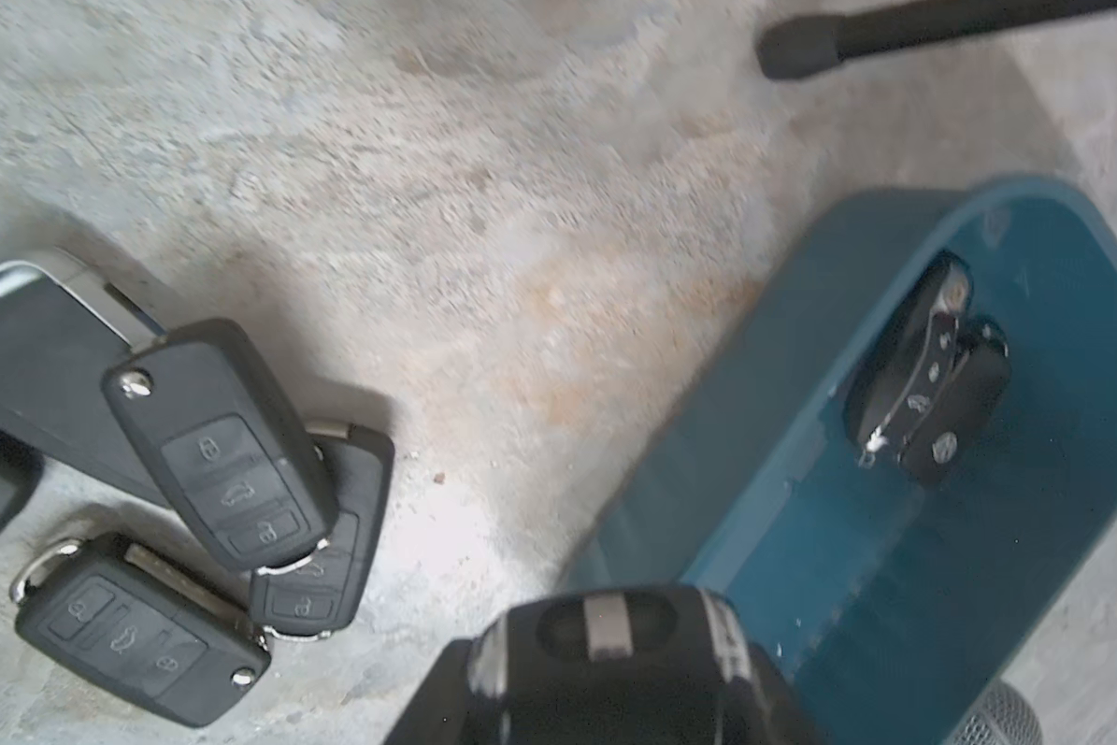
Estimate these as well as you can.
For the dark teal storage box versus the car key at (196, 400), the deeper object is the dark teal storage box.
